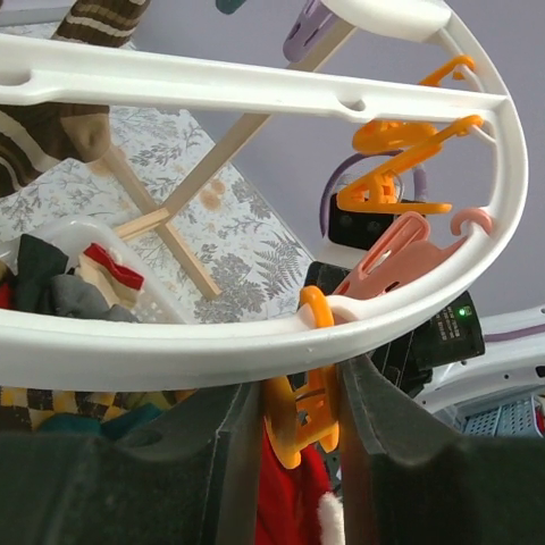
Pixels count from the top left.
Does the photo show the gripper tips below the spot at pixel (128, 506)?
No.
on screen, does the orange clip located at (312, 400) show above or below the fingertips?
Below.
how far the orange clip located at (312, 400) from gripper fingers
3 centimetres.
